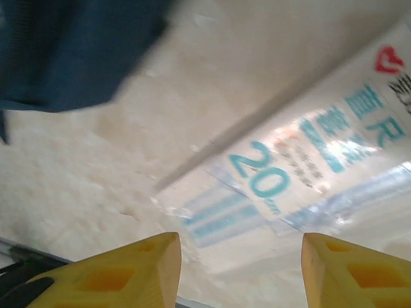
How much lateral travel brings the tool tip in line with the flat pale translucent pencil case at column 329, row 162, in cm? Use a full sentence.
Measured sideways from the fingers, the position of the flat pale translucent pencil case at column 329, row 162 is 4.4 centimeters to the right.
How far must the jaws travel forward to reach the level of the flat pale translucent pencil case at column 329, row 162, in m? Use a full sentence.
The forward distance from the fingertips along the approach axis to the flat pale translucent pencil case at column 329, row 162 is 0.057 meters.
